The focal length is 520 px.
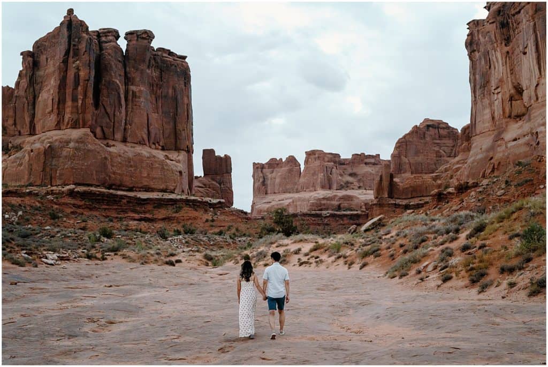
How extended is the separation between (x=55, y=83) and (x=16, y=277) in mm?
35727

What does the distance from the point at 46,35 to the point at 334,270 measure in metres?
42.3

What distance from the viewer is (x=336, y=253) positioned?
25.0 m

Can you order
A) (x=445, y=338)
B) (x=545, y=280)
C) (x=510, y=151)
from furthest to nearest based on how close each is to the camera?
1. (x=510, y=151)
2. (x=545, y=280)
3. (x=445, y=338)

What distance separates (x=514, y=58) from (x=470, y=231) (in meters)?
28.3

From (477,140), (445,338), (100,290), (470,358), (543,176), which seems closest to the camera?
(470,358)

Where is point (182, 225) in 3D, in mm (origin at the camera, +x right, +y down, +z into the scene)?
(-7528, 3488, 42938)

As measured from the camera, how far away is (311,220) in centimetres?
7338

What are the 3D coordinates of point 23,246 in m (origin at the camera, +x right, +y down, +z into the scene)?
(-11.29, 2.83, 23.48)

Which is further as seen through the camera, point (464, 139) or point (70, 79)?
point (464, 139)

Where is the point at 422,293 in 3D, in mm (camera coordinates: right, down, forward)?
(3966, 2944, 13898)

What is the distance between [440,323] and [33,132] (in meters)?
49.6

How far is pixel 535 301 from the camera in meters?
10.4

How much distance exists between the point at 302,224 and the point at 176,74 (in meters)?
22.5

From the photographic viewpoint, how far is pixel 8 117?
168ft

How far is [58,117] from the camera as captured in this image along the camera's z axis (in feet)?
160

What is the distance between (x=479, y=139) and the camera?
45.2m

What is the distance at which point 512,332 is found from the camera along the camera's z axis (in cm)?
802

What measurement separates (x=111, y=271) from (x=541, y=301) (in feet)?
55.6

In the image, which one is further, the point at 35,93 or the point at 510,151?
the point at 35,93

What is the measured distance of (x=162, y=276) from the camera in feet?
70.9

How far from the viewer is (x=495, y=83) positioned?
43875 mm
